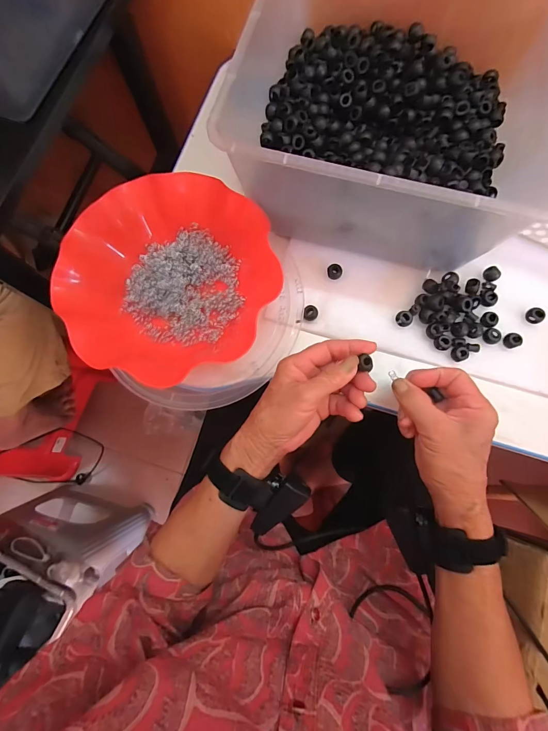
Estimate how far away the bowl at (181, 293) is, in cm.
36.7
